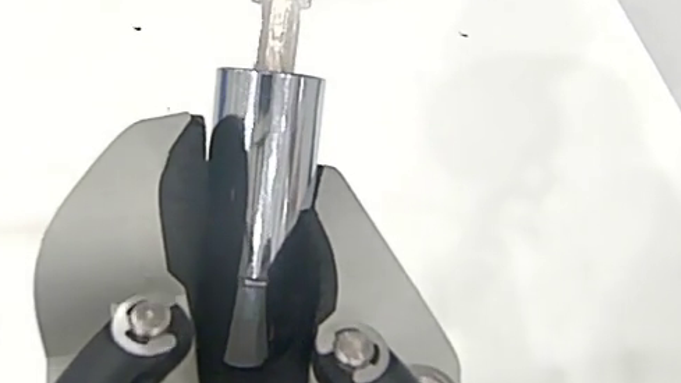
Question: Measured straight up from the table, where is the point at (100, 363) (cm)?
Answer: 30.7 centimetres

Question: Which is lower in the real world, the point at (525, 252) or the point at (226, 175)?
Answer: the point at (525, 252)

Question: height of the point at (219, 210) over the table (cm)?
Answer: 29.2 centimetres

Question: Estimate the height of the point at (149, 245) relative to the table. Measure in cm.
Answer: 30.0 centimetres

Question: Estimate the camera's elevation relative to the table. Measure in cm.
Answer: 38.7 centimetres

